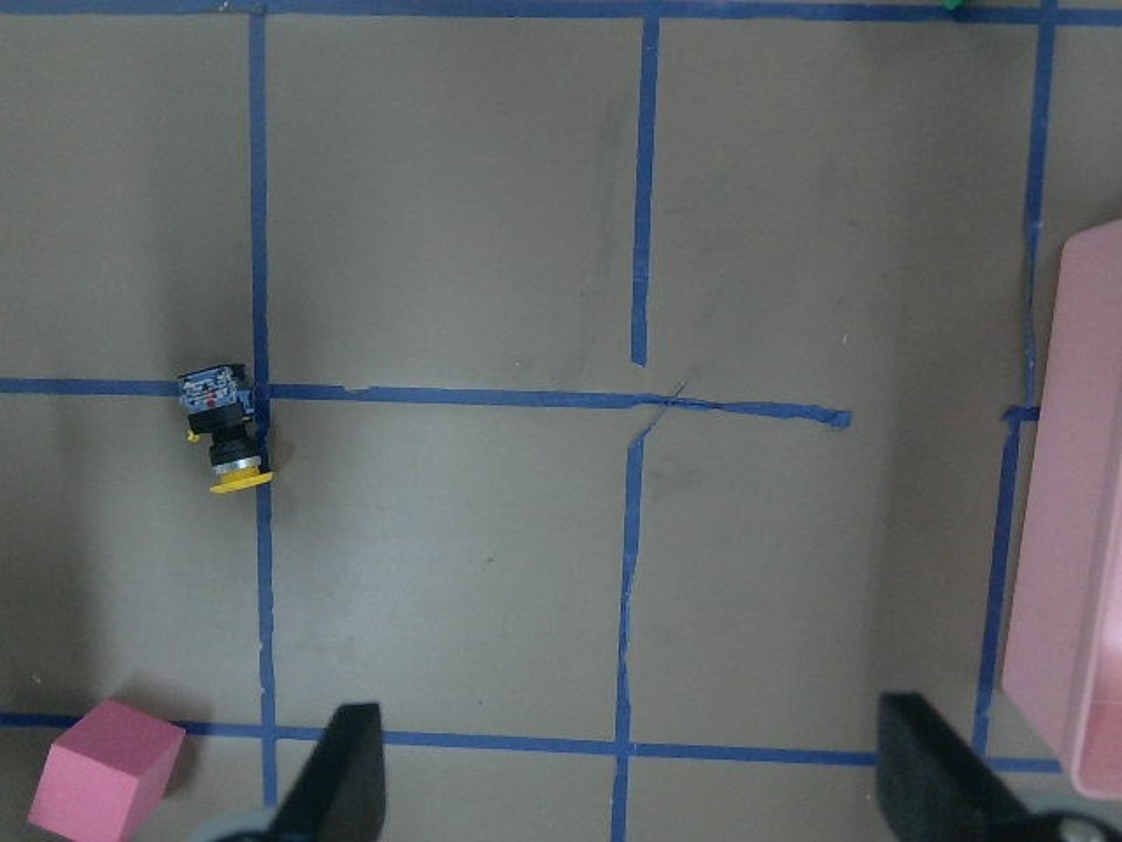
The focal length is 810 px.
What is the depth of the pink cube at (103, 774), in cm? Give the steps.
Real size ≈ 7.6 cm
Edge pixels: (50, 753), (161, 798)
Apparent size = sqrt((161 - 50)^2 + (798 - 753)^2) = 120 px
Distance from the camera = focal length * real size / apparent size = 810 * 7.6 / 120 = 51.3 cm
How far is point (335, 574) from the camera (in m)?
0.537
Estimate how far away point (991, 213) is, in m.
0.492
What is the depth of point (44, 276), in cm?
51.9
